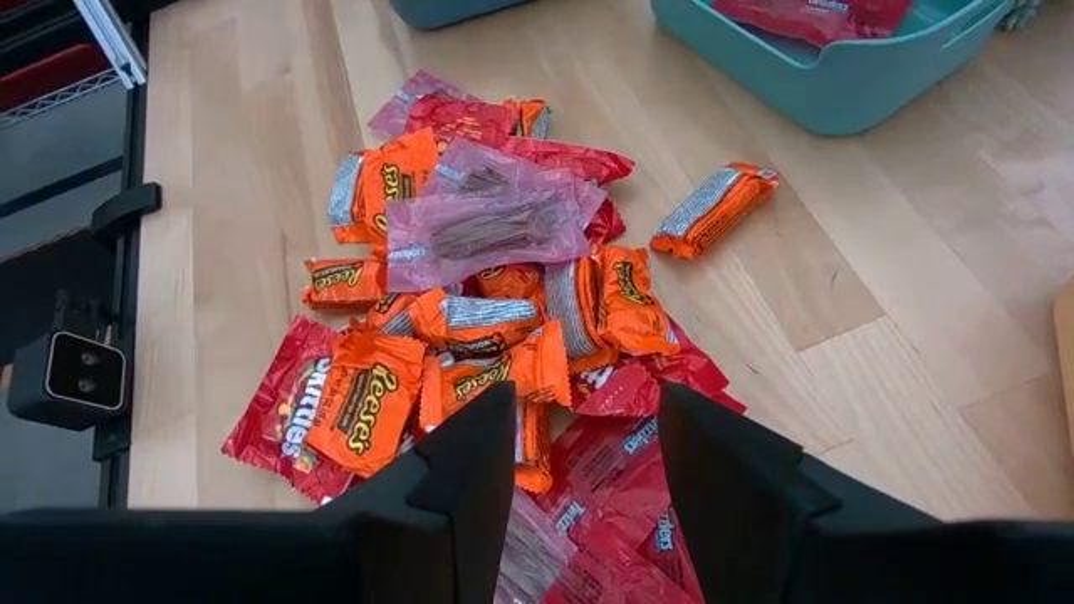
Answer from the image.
What does the candy located at (x=740, y=185) measure across in cm? A rough figure will do.
3 centimetres
The candy located at (x=740, y=185) — real length in cm? A rough figure will do.
7 centimetres
Quick one: depth of the teal bowl located at (x=841, y=84) in cm? A rough figure will do.
27 centimetres
